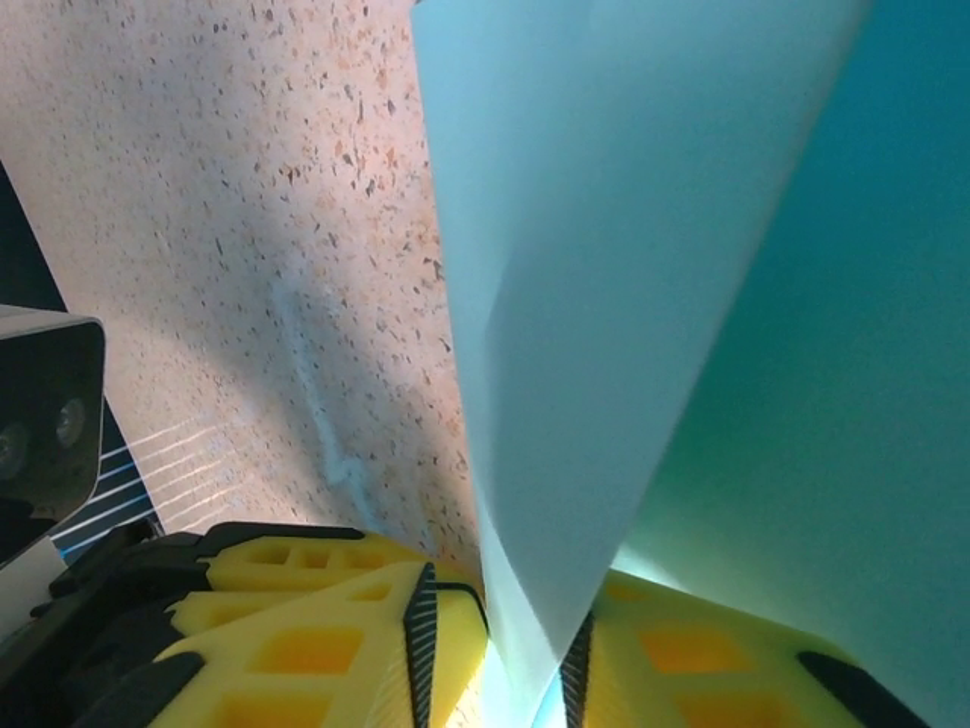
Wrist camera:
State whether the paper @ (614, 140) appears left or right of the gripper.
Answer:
right
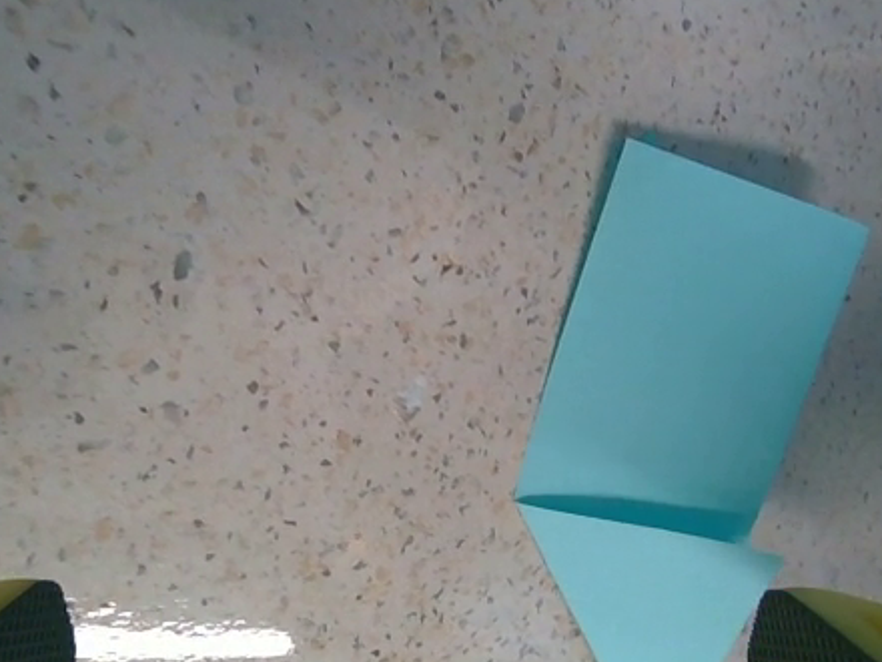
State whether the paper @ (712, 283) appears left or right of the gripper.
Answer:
right
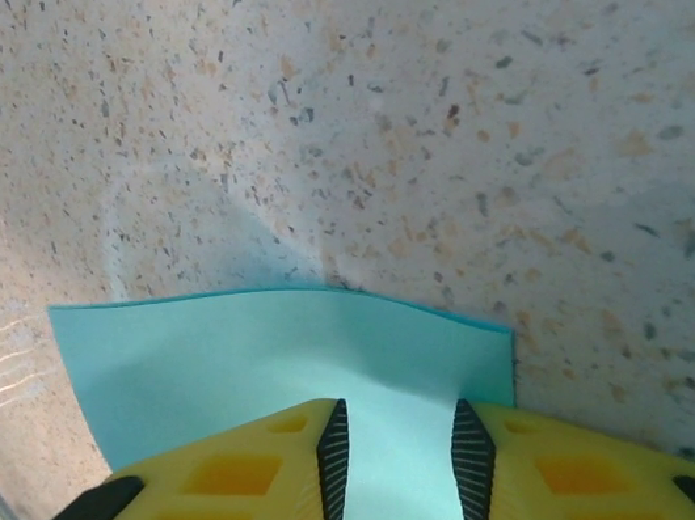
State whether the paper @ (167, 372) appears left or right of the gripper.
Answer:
left
